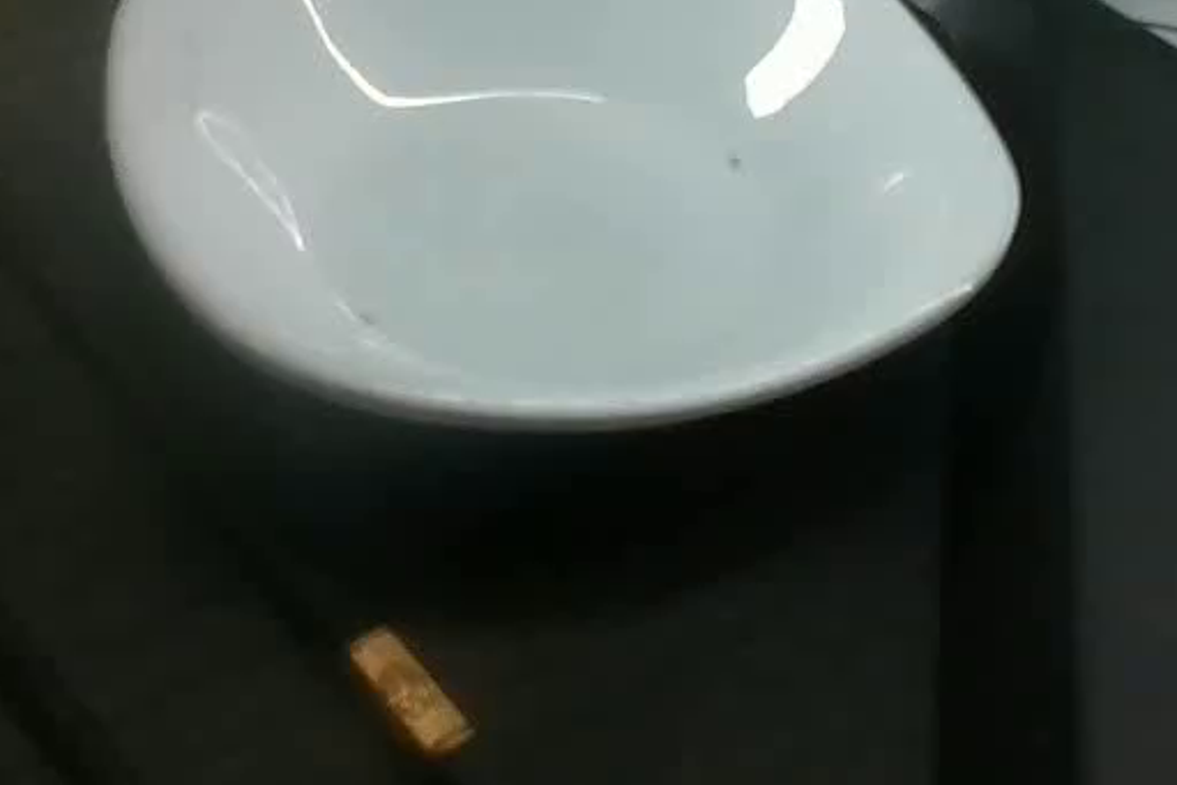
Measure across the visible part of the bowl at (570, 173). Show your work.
True span ~ 12.5 cm
Opposite edges: (127, 207), (979, 107)
Span in pixels = sqrt((979 - 127)**2 + (207 - 107)**2) = 858 px
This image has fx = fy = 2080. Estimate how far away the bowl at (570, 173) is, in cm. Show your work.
Depth = focal length * true span / span in pixels = 2080 * 12.5 / 858 = 30.3 cm
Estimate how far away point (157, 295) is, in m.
0.309
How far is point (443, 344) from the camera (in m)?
0.301
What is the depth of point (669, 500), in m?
0.289
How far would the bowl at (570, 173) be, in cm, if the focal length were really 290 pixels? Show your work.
Depth = focal length * true span / span in pixels = 290 * 12.5 / 858 = 4.2 cm
